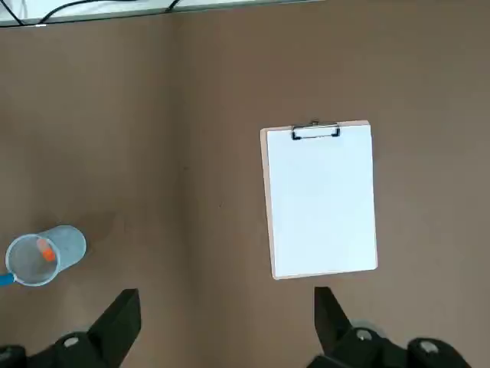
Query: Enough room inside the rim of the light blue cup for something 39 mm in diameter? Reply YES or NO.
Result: YES
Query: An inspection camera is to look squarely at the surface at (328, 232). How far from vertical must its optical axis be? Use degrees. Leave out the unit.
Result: 1
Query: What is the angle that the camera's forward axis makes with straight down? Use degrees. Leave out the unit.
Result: 3
